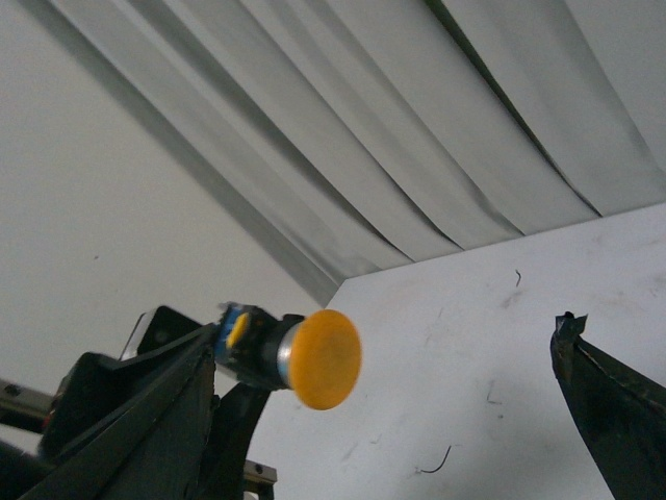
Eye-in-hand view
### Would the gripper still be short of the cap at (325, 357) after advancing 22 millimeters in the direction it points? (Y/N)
Y.

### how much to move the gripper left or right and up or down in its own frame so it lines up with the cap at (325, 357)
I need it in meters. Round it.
Go 0.01 meters left and 0.05 meters down.

